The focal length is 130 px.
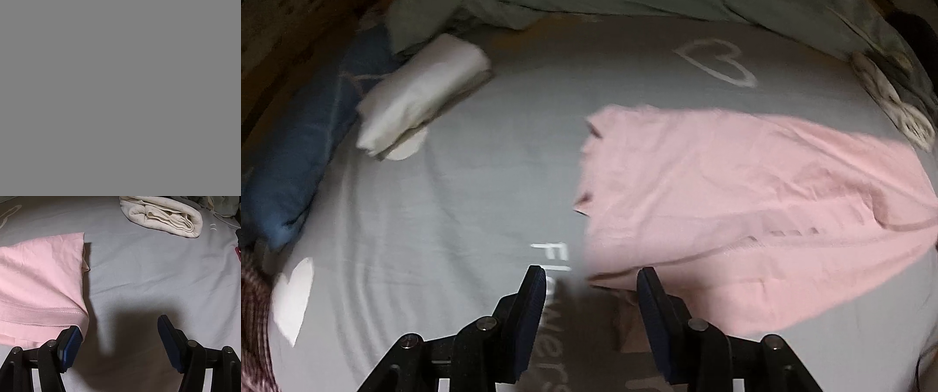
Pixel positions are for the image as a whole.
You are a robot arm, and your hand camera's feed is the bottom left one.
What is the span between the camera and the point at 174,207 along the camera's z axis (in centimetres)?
18.8

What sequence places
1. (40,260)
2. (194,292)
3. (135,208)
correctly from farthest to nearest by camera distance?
(135,208) > (194,292) > (40,260)

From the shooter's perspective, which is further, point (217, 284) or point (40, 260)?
point (217, 284)

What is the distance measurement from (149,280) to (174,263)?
2.06 inches

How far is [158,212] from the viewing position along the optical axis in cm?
20.1

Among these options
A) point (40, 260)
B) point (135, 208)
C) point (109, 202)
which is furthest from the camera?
point (109, 202)

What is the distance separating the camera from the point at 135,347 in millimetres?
137

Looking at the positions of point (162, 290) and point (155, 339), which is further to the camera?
point (162, 290)

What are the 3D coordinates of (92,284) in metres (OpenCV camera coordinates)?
(-0.035, -0.012, 0.163)

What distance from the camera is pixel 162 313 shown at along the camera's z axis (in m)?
0.153

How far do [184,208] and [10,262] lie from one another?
30.1 cm

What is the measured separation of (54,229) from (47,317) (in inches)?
6.83

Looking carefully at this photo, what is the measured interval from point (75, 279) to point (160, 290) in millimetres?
104

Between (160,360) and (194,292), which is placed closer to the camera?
(160,360)

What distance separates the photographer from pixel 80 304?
13.5 cm

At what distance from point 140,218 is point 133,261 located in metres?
0.097

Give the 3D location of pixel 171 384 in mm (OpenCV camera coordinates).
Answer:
(58, 108, 121)

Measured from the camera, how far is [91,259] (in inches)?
7.05

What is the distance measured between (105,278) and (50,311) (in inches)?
3.11

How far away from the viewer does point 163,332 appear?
3.90 inches

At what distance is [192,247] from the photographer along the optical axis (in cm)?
20.2

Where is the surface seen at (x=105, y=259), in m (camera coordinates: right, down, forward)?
(-0.021, -0.048, 0.181)

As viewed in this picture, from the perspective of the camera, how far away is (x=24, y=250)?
146 millimetres
